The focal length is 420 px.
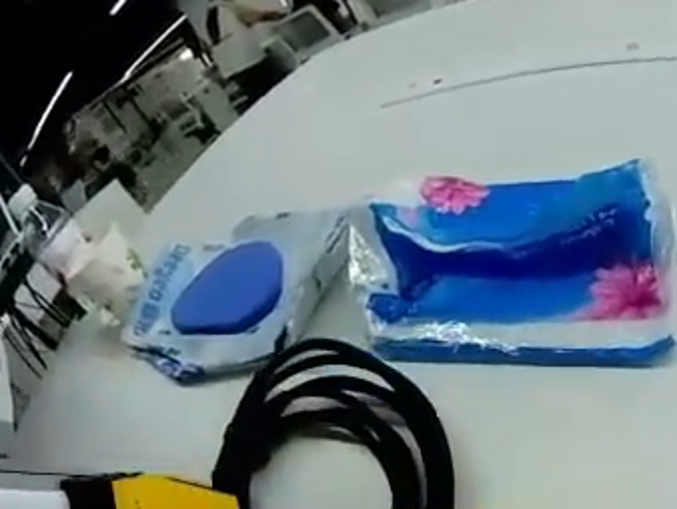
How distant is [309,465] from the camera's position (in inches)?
6.23

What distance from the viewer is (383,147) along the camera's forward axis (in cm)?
34.8

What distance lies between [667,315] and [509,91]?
0.261 meters

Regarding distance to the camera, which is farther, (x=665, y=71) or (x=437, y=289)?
(x=665, y=71)

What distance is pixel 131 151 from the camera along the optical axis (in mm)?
4553

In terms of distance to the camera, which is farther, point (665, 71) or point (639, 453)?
point (665, 71)

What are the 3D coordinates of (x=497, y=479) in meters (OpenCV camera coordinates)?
(0.049, 0.073, 0.115)

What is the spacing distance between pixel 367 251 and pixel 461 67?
1.060 ft

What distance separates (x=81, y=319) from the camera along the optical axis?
519 millimetres

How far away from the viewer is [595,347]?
12.5 centimetres

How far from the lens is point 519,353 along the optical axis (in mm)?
141

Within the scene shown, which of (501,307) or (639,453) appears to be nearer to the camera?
(639,453)

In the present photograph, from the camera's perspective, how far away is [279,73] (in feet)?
9.789

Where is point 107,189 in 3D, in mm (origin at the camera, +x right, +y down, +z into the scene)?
(-1118, -337, 1798)

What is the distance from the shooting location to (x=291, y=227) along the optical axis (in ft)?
0.948

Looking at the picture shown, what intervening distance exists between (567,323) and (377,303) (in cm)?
8.2

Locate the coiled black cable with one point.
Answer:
(335, 471)

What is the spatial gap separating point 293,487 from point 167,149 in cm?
504.2

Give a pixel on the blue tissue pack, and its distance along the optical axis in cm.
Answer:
[521,265], 15.8 cm
